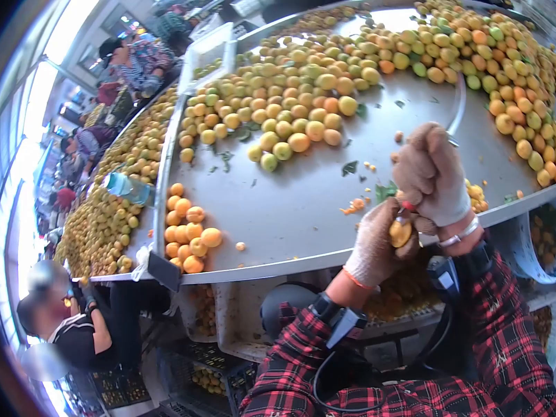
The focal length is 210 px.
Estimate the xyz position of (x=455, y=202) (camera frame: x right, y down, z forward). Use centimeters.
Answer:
(18.6, -0.7, 17.0)

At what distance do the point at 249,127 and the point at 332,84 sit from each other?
28.1 centimetres

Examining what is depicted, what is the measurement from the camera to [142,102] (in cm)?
113.8

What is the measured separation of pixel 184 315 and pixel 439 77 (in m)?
1.501

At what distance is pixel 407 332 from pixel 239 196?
762 millimetres

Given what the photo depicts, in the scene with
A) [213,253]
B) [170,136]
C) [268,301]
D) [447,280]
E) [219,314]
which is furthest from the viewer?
[219,314]

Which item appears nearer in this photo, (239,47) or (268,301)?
(268,301)

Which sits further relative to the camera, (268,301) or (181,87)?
(181,87)

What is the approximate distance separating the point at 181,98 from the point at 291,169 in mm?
729

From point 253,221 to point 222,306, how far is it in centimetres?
55.8

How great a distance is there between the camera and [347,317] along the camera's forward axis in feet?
0.791

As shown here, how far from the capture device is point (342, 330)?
0.238m

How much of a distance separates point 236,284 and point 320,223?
709 millimetres

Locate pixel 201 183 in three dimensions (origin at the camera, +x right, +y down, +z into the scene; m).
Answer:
(-0.250, -0.079, 0.661)

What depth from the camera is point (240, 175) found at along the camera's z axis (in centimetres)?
59.3

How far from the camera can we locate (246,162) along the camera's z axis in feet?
1.940

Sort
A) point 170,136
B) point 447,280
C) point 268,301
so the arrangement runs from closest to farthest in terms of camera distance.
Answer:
point 447,280 → point 268,301 → point 170,136

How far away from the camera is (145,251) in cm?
61.4

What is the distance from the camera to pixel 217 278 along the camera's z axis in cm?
49.6

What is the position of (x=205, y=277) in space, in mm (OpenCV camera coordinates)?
(-189, 173, 508)

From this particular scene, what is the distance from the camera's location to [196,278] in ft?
1.687

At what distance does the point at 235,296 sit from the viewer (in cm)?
97.4
